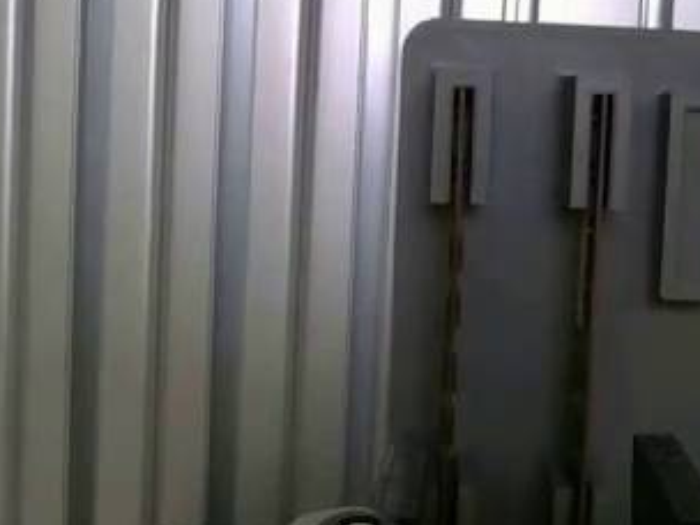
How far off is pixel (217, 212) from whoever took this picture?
26.6 centimetres
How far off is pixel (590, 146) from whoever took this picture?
23.1 centimetres
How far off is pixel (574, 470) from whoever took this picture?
25.7 centimetres
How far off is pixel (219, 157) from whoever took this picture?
26.3 centimetres
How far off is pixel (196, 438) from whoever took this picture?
27.5 centimetres
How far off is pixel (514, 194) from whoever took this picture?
24.8 centimetres
